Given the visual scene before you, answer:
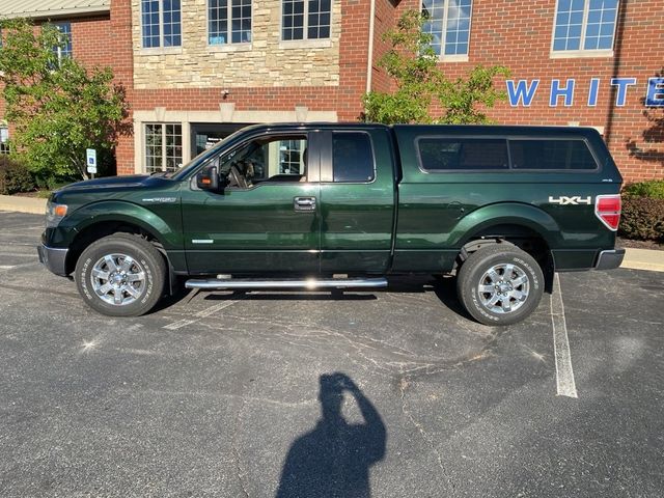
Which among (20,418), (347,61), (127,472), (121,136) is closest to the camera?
(127,472)

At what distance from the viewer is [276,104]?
1248 cm

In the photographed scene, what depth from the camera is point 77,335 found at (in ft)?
14.4

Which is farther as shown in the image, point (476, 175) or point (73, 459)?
point (476, 175)

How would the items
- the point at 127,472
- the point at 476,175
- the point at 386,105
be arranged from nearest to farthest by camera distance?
the point at 127,472, the point at 476,175, the point at 386,105

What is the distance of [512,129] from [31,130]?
1310 centimetres

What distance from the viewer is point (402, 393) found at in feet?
11.2

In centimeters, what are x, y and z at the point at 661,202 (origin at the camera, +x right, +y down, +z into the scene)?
(649, -91, 916)

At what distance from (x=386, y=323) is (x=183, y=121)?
10.6 metres

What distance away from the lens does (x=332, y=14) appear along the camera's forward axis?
1159cm

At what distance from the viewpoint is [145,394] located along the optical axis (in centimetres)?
335

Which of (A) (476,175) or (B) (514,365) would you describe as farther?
(A) (476,175)

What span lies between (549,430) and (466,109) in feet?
24.7

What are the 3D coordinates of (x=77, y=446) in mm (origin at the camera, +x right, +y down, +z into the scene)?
(-1496, 1161, 2732)

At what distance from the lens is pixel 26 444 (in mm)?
2734

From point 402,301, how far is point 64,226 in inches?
148

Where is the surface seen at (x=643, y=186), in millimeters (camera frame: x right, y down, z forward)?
(6840, -1377, 10203)

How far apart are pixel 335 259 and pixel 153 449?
2.59 metres

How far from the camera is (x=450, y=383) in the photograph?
142 inches

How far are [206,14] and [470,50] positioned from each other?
280 inches

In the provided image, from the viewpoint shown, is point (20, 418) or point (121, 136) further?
point (121, 136)

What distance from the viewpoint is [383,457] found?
2693 mm

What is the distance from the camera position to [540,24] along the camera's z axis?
37.0 ft
